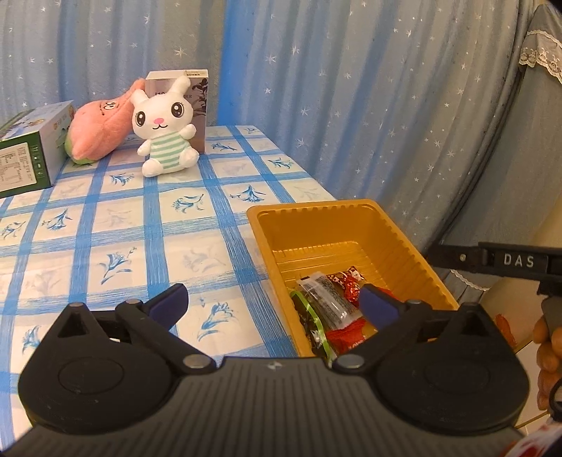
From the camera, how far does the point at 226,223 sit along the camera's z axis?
40.8cm

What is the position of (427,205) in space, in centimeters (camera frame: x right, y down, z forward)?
(72.2, -7.8, 108.3)

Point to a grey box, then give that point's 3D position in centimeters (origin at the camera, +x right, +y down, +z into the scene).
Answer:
[196, 105], at (-16.2, -24.4, 49.6)

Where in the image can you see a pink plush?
(100, 128)

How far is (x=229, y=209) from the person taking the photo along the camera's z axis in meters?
0.43

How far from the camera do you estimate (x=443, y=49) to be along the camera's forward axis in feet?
2.10

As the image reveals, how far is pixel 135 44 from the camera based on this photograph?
560 mm

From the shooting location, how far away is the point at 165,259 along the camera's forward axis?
13.11 inches

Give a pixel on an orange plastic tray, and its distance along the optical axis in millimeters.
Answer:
(397,239), 352 millimeters

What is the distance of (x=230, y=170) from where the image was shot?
0.53 meters

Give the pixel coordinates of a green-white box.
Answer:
(26,151)

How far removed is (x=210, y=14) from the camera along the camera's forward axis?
0.51 metres

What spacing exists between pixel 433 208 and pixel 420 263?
3.130 feet

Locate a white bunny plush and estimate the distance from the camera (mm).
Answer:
(163, 126), 431 mm

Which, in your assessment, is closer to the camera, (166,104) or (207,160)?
(166,104)

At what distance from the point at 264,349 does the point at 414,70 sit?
961mm

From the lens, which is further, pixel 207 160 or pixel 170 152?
pixel 207 160

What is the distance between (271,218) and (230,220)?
9.0 centimetres

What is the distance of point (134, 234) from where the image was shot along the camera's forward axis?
1.162 ft

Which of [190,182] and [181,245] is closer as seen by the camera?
[181,245]

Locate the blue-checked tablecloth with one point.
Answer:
(105, 239)

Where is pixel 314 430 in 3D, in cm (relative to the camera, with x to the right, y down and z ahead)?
(0.8, 4.0, 3.9)

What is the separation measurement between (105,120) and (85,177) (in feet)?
0.42
